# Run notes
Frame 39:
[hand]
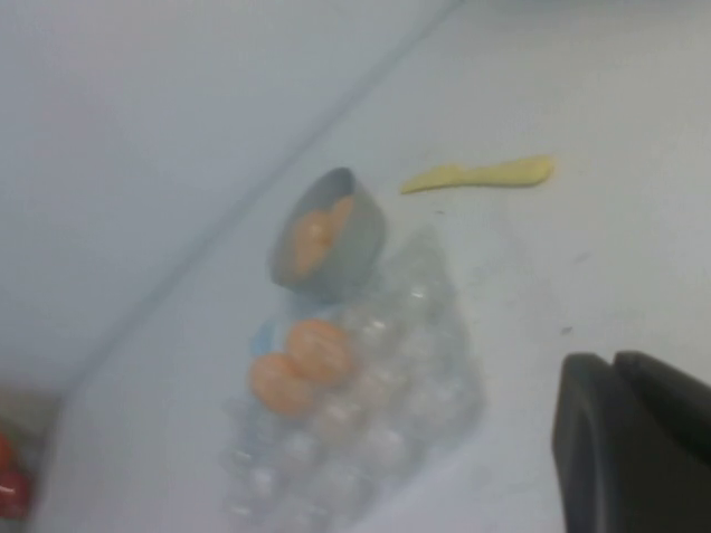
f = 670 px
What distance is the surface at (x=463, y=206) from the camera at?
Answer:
48.8 cm
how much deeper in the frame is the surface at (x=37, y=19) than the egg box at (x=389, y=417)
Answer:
32.5 cm
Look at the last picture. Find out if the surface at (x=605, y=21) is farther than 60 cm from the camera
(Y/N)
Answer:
N
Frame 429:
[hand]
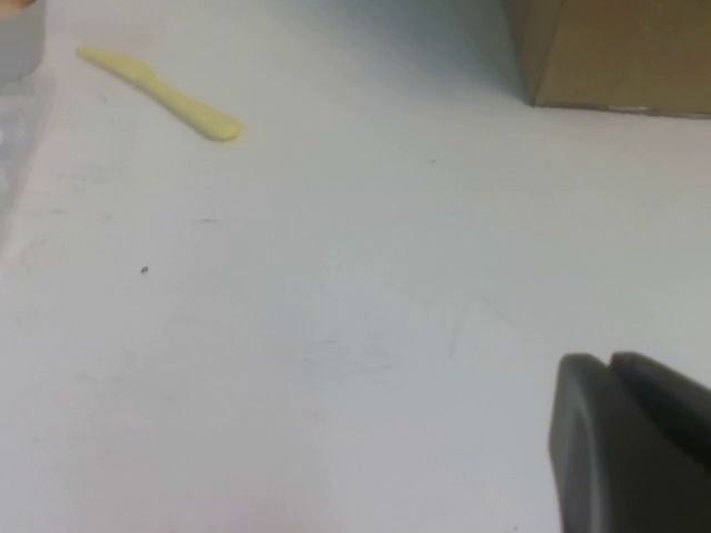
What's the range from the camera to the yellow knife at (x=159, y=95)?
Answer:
46.1 cm
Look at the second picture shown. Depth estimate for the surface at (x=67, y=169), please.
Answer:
39.2 cm
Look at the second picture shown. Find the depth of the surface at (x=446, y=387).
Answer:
28.1 cm
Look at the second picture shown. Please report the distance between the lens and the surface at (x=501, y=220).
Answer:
37.0 cm
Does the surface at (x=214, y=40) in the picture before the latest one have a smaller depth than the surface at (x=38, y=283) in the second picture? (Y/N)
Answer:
N
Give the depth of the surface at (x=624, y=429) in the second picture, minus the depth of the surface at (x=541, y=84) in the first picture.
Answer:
-41.5 cm
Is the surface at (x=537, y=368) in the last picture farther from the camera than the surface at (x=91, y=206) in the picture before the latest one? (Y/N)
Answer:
N
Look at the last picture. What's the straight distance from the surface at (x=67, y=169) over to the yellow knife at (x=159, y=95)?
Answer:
9.7 cm
